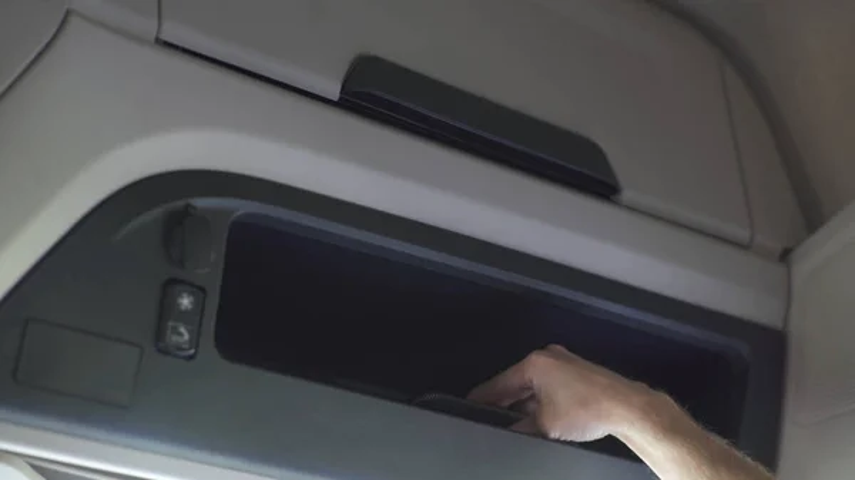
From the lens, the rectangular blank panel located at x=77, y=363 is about 1.223 m away.
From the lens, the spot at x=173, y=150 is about 1.298 m away.
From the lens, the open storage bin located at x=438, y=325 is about 1.534 m away.
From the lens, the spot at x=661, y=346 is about 1.554 m away.
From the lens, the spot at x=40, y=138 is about 1.237 m away.
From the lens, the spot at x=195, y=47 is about 1.331 m away.
